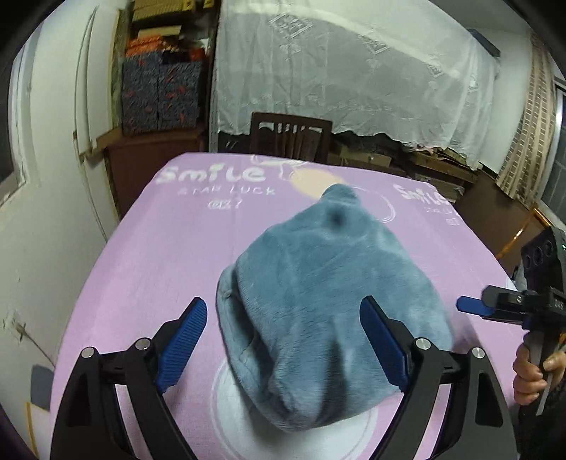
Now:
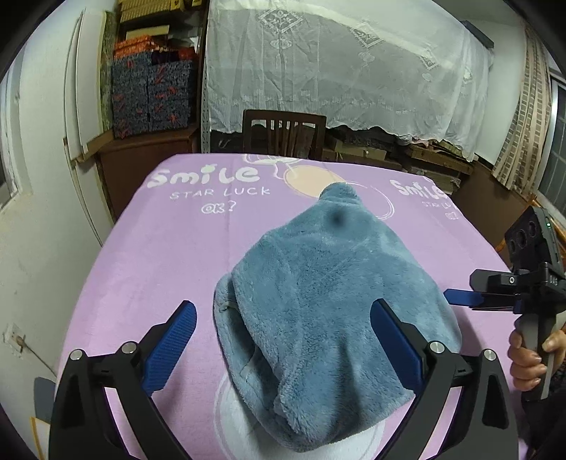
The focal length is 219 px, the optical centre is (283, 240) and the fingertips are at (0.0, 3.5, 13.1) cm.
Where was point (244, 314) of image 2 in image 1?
[245, 299]
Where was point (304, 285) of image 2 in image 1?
[303, 274]
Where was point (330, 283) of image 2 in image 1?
[328, 273]
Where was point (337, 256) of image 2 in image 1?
[336, 249]
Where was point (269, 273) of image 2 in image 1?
[270, 263]
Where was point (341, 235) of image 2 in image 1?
[340, 231]
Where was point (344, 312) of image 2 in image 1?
[339, 300]
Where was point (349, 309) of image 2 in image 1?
[344, 297]
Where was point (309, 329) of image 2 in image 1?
[306, 313]
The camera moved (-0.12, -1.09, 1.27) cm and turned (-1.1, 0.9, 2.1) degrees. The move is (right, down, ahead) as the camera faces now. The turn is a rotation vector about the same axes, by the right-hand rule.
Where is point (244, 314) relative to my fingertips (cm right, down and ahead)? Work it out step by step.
Match in image 1: (245, 299)
Lens distortion: too large to triangulate
Depth by eye ≈ 15.6 cm
Right of the camera ≈ -3.0 cm
Down from the camera ≈ 5.5 cm
From the fingertips = (right, down, depth) - fingertips = (-3.0, 5.5, 15.6) - (0.0, 3.5, 13.1) = (-3.0, 2.0, 2.5) cm
Between the fingers? no
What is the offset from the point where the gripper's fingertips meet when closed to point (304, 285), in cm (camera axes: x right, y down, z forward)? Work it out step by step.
Match in image 1: (303, 274)
Lens distortion: small
Corrected for the turn = (303, 274) rotated by (1.1, -0.9, -2.1) degrees = (301, 269)
Shift in y = 269 - 285 = -16 px
Pixels from centre = 269 - 240 = 29 px
Depth = (focal length * move down - pixels from centre * move ahead) / shift = (219 * (-1.09) - 29 * 1.27) / (-16) = (-238.71 - 36.83) / (-16) = -275.54 / (-16) = 17.2 cm
Right of the camera = (x - centre x) * depth / focal length = (304 - 283) * 17.2 / 219 = 1.6 cm
Down from the camera = (y - centre y) * depth / focal length = (285 - 240) * 17.2 / 219 = 3.5 cm
From the fingertips = (right, down, depth) - fingertips = (1.6, 3.5, 17.2) - (0.0, 3.5, 13.1) = (1.6, 0.0, 4.1) cm
Between the fingers? no
